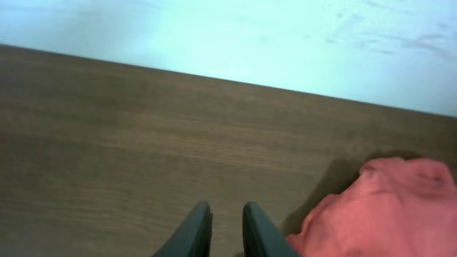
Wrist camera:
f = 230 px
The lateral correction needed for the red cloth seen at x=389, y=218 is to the right.
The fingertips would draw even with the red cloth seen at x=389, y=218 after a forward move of 15.5 centimetres.
